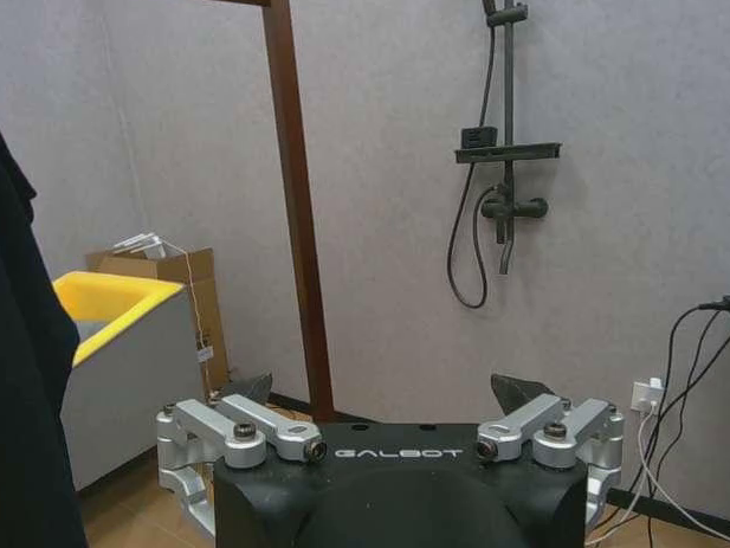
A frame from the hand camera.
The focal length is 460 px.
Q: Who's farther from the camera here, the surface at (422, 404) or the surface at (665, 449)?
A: The surface at (422, 404).
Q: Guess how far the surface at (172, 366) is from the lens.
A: Approx. 170 centimeters.
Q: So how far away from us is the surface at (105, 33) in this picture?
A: Approx. 235 centimeters.
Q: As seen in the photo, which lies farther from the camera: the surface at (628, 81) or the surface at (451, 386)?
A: The surface at (451, 386).
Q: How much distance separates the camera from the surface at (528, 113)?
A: Approx. 133 centimeters.
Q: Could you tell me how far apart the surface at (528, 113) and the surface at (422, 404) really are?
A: Approx. 108 centimeters.
